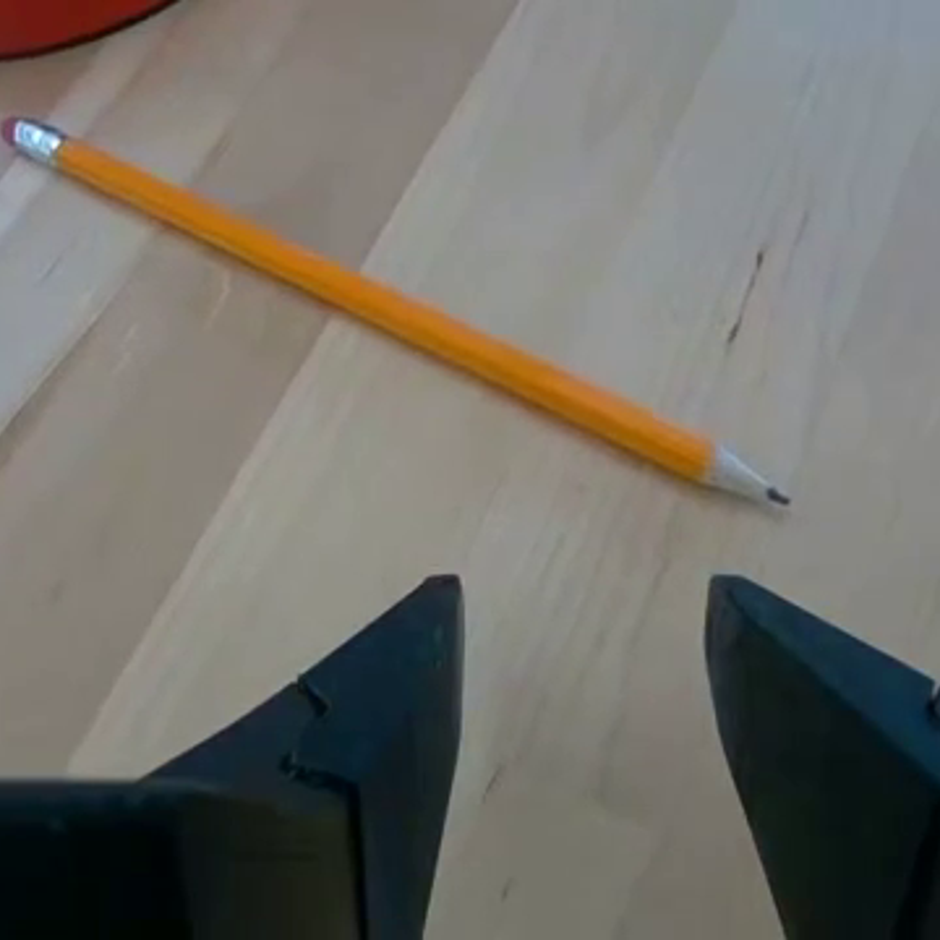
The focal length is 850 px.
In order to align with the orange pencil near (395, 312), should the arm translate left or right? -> Left
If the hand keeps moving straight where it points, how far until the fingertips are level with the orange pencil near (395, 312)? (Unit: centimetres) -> 7.0 cm
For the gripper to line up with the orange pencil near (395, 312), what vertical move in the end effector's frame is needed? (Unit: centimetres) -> 2.9 cm up
